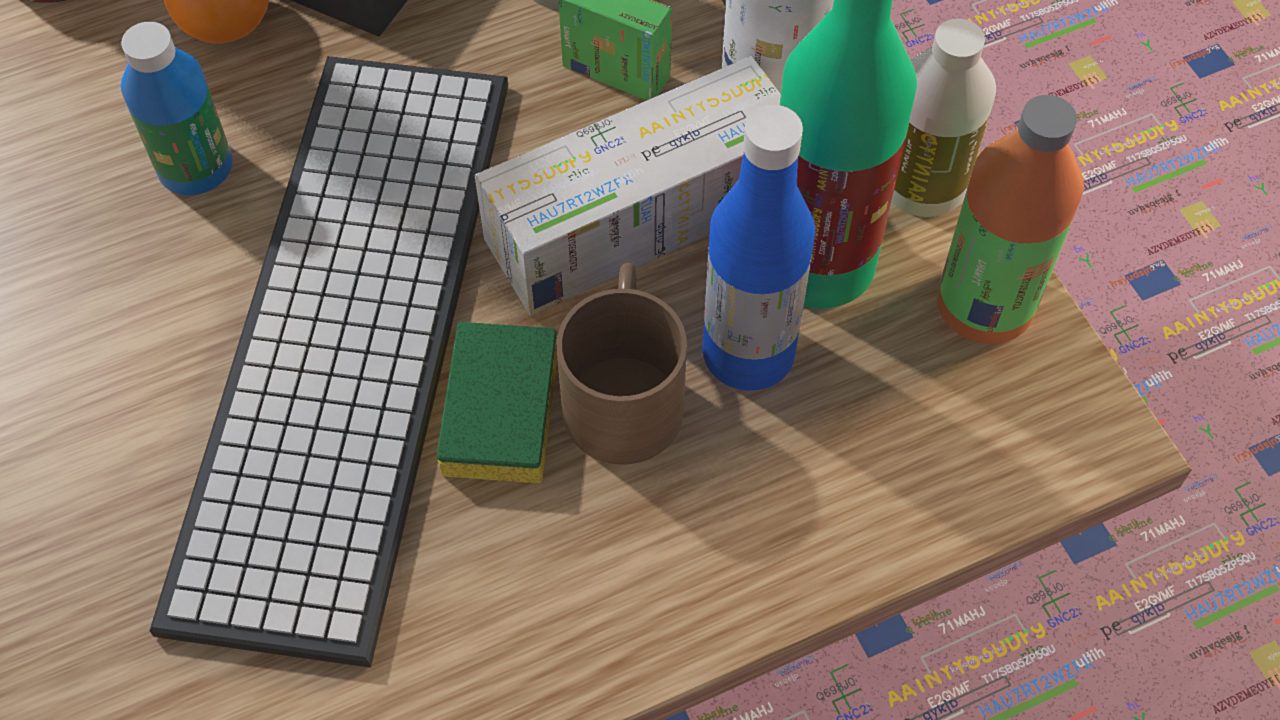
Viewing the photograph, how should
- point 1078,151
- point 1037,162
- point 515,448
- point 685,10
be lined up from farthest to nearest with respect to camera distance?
point 1078,151 → point 685,10 → point 515,448 → point 1037,162

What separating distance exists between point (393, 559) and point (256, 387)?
0.147 meters

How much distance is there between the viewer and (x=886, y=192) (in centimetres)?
98.6

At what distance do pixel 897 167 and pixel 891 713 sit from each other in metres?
0.912

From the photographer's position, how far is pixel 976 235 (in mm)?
980

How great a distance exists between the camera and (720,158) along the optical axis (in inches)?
41.14

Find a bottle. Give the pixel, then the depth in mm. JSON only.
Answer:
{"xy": [945, 121], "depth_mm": 1024}

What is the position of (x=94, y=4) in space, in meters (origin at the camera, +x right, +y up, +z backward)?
(-0.400, 0.261, -1.208)

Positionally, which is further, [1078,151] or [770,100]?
[1078,151]

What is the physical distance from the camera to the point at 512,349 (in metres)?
1.030

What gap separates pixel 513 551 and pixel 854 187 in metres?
0.297

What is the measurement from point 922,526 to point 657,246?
252 millimetres

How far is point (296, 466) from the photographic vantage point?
100.1cm

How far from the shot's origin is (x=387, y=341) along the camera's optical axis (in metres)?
1.045

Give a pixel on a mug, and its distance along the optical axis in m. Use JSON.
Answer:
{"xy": [622, 362], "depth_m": 1.052}

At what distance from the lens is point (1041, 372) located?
3.453 feet

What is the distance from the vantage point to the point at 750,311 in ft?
3.161

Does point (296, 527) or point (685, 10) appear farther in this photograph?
point (685, 10)

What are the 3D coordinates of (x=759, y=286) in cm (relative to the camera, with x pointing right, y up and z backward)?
(6.8, 4.2, -93.9)
